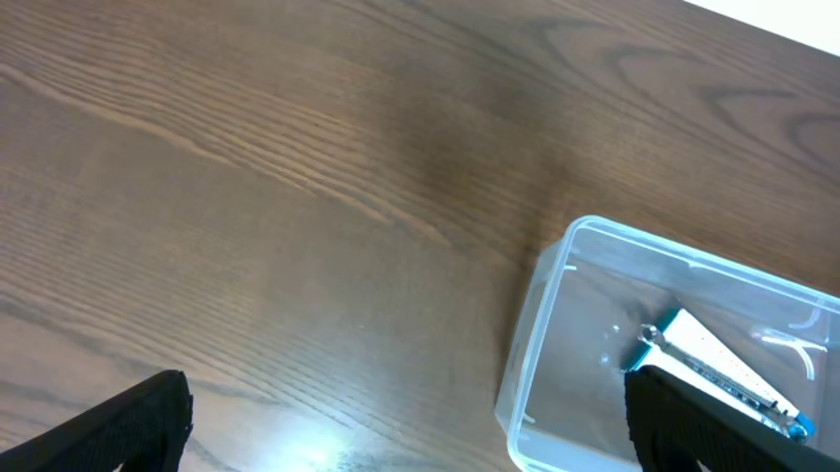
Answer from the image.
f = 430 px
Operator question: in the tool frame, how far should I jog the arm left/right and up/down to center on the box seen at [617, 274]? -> The sideways and vertical offset from the gripper's axis to the box seen at [617, 274] is 18.4 cm right and 13.7 cm down.
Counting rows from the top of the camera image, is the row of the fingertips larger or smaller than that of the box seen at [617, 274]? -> The row number is larger for the fingertips.
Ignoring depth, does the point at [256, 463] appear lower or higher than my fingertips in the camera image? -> The point at [256, 463] is lower in the camera image.
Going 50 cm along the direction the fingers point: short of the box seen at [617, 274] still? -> no
